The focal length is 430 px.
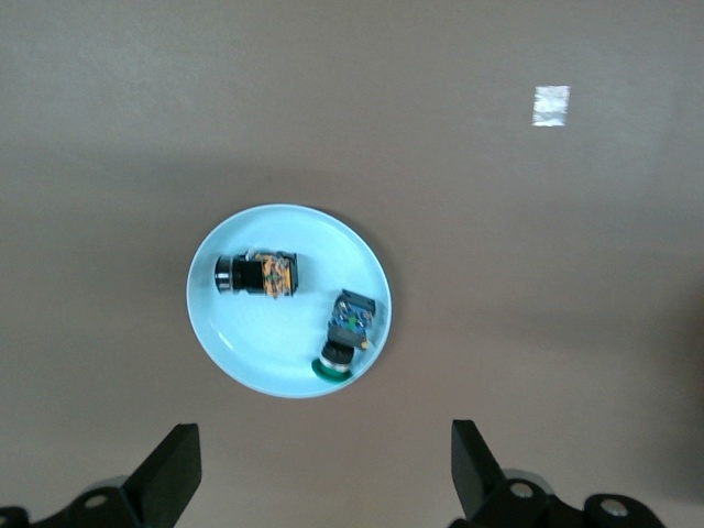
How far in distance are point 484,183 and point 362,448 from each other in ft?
0.953

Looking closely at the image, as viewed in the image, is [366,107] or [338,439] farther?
[338,439]

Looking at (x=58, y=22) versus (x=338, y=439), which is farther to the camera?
(x=338, y=439)

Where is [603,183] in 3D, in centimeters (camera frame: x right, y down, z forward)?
(20.4, -7.1, 34.8)

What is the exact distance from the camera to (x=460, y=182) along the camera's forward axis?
35.6 cm

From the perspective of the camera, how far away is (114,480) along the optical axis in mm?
459

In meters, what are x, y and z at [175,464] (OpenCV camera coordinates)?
(-0.055, 0.060, 0.129)

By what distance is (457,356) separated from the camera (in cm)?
40.4

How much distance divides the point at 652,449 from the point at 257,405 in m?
0.397

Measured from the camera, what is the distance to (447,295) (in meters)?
0.386

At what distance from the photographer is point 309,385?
0.408 m

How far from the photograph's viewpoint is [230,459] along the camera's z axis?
1.506ft

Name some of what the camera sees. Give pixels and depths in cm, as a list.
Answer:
- saucer (276, 356): 41.3 cm
- switch (261, 275): 35.9 cm

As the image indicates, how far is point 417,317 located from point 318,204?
5.40 inches

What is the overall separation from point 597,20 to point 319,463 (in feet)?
1.542

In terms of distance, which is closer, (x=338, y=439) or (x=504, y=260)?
(x=504, y=260)

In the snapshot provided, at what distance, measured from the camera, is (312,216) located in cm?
36.6

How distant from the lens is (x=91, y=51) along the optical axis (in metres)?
0.346
